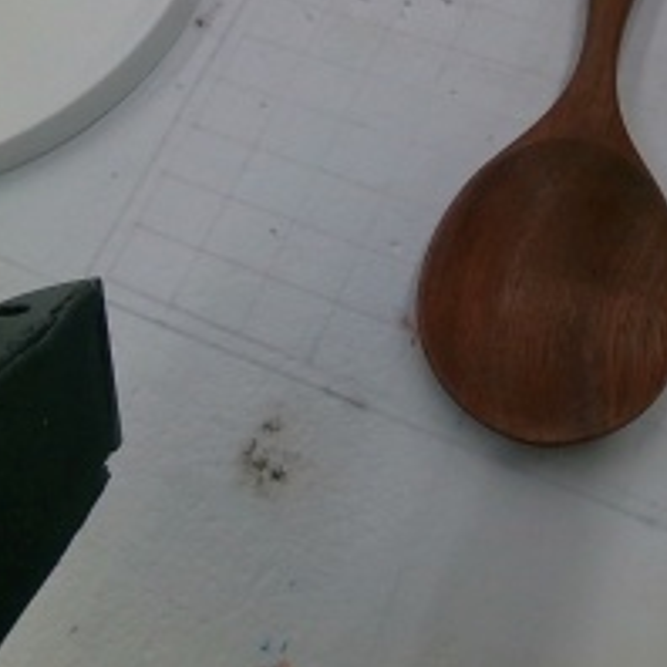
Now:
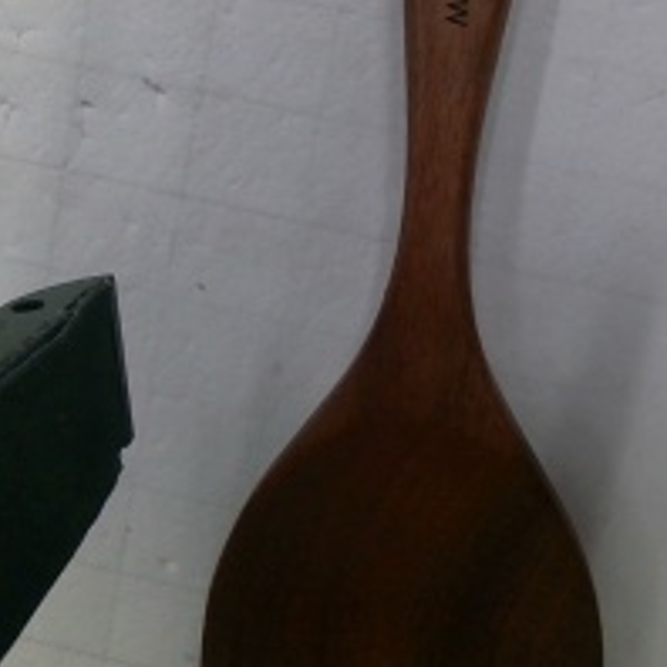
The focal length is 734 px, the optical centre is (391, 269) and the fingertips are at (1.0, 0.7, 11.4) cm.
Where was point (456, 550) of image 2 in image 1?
[597, 223]
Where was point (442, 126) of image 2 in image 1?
[608, 9]
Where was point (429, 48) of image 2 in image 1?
out of view
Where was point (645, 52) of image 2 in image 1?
out of view
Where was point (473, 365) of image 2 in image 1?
[616, 120]
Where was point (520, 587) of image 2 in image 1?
[636, 251]
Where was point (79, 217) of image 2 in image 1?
[390, 52]
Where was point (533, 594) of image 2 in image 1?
[644, 256]
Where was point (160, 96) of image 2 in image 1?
[449, 4]
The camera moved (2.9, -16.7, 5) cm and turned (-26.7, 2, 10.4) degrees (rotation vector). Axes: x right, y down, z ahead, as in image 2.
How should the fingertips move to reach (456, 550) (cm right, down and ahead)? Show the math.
Match in image 1: (597, 223)
Lens distortion: small
Without the rotation = (597, 223) rotated by (26.7, -2, -10.4) degrees = (553, -199)
Shift in y = -199 - 550 = -749 px
Pixels from centre = -199 - 269 = -468 px
Depth = (focal length * move down - pixels from centre * move ahead) / shift = (734 * (-16.7) - (-468) * 5) / (-749) = (-12257.8 - (-2340)) / (-749) = -9917.8 / (-749) = 13.2 cm
Right of the camera = (x - centre x) * depth / focal length = (456 - 391) * 13.2 / 734 = 1.2 cm
Down from the camera = (y - centre y) * depth / focal length = (550 - 269) * 13.2 / 734 = 5.1 cm
From the fingertips = (right, down, depth) - fingertips = (1.2, 5.1, 13.2) - (1.0, 0.7, 11.4) = (0.2, 4.4, 1.8) cm
Between the fingers? no
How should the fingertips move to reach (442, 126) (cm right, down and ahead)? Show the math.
Match in image 1: (608, 9)
Lens distortion: small
Without the rotation = (608, 9) rotated by (26.7, -2, -10.4) degrees = (549, -542)
Shift in y = -542 - 126 = -668 px
Pixels from centre = -542 - 269 = -811 px
Depth = (focal length * move down - pixels from centre * move ahead) / shift = (734 * (-16.7) - (-811) * 5) / (-668) = (-12257.8 - (-4055)) / (-668) = -8202.8 / (-668) = 12.3 cm
Right of the camera = (x - centre x) * depth / focal length = (442 - 391) * 12.3 / 734 = 0.9 cm
Down from the camera = (y - centre y) * depth / focal length = (126 - 269) * 12.3 / 734 = -2.4 cm
From the fingertips = (right, down, depth) - fingertips = (0.9, -2.4, 12.3) - (1.0, 0.7, 11.4) = (-0.1, -3.1, 0.9) cm
Between the fingers? no
